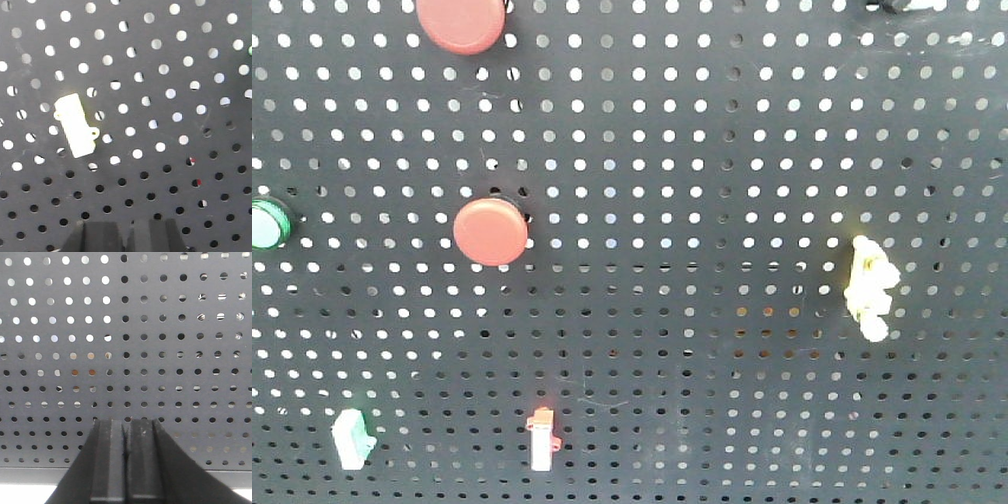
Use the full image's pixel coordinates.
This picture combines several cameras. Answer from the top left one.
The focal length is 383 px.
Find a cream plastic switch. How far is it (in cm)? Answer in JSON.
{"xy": [76, 125], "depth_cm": 22.9}
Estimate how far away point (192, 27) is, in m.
0.233
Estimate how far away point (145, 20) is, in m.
0.232
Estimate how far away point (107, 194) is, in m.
0.259
